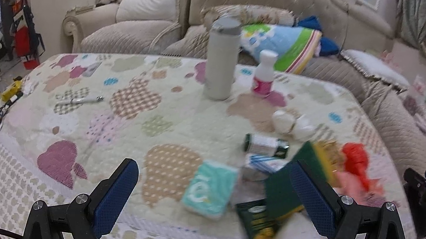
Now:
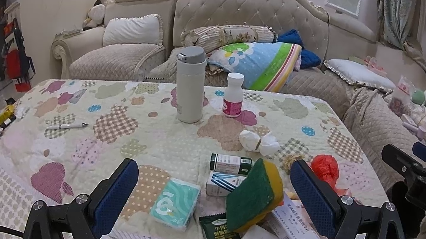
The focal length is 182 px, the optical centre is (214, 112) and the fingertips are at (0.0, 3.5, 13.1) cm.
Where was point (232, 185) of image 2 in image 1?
[271, 168]
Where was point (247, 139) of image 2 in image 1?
[282, 121]
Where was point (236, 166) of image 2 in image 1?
[271, 149]
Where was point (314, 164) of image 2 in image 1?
[347, 151]
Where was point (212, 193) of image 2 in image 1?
[249, 177]
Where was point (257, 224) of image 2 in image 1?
[299, 212]
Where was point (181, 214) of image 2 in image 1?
[219, 201]
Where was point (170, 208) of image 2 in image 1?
[206, 194]
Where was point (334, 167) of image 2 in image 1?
[365, 156]
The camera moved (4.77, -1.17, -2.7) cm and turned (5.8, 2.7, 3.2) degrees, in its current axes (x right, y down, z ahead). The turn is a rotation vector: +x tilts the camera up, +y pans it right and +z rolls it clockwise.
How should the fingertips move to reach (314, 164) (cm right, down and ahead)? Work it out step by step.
Match in image 1: (347, 151)
Lens distortion: too large to triangulate
Estimated depth ~ 30.1 cm
Right of the camera ~ 19.3 cm
Down from the camera ~ 10.0 cm
From the fingertips = (right, down, depth) - fingertips = (19.3, 10.0, 30.1) - (0.0, 3.5, 13.1) = (19.3, 6.5, 17.0) cm
Between the fingers? no
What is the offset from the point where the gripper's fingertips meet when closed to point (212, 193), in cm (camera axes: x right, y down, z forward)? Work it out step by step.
Match in image 1: (249, 177)
Lens distortion: small
Without the rotation = (249, 177) rotated by (-5.8, -2.7, -3.2) degrees = (246, 196)
Parallax in x = 246 - 212 = 34 px
Pixels from centre = 246 - 214 = 32 px
Depth = (focal length * move right - pixels from centre * move ahead) / parallax = (182 * 4.77 - 32 * (-2.7)) / 34 = (868.14 - (-86.4)) / 34 = 954.54 / 34 = 28.1 cm
Right of the camera ~ -0.3 cm
Down from the camera ~ 13.5 cm
From the fingertips = (right, down, depth) - fingertips = (-0.3, 13.5, 28.1) - (0.0, 3.5, 13.1) = (-0.3, 10.0, 15.0) cm
Between the fingers? no
